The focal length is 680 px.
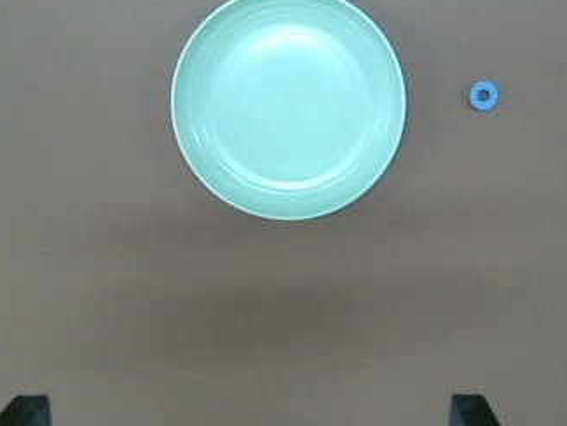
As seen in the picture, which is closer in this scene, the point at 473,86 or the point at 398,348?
the point at 473,86

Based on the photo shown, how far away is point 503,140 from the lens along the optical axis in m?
0.590

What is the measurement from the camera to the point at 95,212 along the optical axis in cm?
61.1

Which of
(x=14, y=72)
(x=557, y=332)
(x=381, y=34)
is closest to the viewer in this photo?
(x=381, y=34)

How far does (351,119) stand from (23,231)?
31.1 centimetres

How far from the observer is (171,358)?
0.642 meters

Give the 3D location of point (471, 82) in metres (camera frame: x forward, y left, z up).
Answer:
(0.578, -0.164, 0.113)

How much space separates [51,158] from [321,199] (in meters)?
0.242

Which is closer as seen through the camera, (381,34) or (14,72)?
(381,34)

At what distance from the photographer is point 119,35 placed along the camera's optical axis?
57.3 centimetres

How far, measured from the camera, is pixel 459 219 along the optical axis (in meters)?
0.607

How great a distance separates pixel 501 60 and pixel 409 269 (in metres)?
0.203

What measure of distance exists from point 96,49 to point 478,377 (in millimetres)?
457

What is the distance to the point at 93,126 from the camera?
59.3 cm

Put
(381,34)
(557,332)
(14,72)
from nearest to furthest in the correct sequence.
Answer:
(381,34), (14,72), (557,332)

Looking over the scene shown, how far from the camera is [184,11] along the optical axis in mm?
567

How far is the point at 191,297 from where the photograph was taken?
62.8 centimetres

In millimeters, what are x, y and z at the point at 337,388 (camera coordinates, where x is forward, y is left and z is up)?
(647, -51, -162)

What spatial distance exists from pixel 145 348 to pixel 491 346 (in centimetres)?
32.0

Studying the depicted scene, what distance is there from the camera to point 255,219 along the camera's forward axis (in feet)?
1.999

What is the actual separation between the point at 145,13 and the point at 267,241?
8.93 inches

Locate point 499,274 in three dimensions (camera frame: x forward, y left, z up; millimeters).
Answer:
(619, -197, -56)

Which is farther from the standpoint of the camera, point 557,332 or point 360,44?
point 557,332
